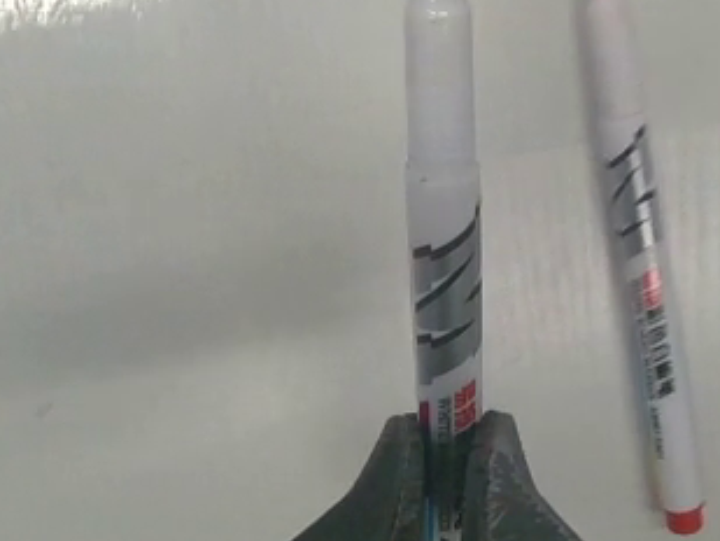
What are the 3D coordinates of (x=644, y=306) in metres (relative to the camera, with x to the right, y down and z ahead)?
(0.060, 0.008, 0.184)

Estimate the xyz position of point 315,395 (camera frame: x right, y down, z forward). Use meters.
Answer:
(-0.009, 0.027, 0.197)

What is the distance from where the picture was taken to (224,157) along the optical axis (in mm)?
180

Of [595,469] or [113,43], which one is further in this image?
[595,469]

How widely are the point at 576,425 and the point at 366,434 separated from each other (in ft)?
0.15

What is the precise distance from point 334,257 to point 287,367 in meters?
0.03

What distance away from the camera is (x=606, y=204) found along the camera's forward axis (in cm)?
18.4

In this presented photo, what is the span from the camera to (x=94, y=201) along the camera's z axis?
0.18 m

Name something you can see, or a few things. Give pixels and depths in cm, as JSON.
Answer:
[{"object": "white pen", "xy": [441, 180], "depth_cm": 11.6}]

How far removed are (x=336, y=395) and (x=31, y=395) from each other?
6.1cm

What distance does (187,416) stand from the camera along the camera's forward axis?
19.8 centimetres

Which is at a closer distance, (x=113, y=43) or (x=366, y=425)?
(x=113, y=43)

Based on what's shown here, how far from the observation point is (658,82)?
176 millimetres

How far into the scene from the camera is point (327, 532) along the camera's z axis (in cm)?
9.7

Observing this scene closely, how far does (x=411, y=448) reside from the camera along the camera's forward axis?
0.414 feet

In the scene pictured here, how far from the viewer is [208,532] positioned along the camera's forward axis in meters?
0.21

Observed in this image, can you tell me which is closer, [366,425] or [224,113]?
[224,113]

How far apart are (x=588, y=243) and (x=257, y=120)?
0.07m
